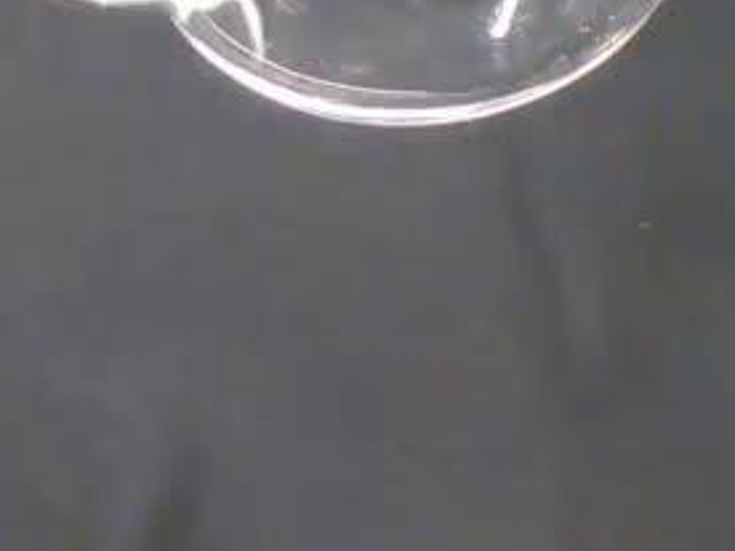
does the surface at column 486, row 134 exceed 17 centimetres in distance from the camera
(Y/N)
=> Y.
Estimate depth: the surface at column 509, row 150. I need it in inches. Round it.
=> I'd say 14 inches.
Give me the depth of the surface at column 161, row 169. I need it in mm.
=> Estimated at 346 millimetres.
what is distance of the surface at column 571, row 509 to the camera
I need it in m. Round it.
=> 0.30 metres from the camera.
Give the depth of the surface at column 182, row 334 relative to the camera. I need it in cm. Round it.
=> Roughly 32 centimetres from the viewpoint.
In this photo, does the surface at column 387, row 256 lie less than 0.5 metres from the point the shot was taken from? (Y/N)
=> Y.
